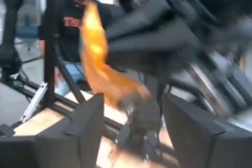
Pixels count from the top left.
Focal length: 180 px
Calculate the end-effector-frame translation, excluding approach, that aligns the gripper with the sachet at column 95, row 57. Tell me briefly.
The offset is 2.5 cm left and 2.4 cm up.
How much farther forward along the gripper's pointing direction is the sachet at column 95, row 57 than the fingertips? Tell me briefly.
0.9 cm in the pointing direction.
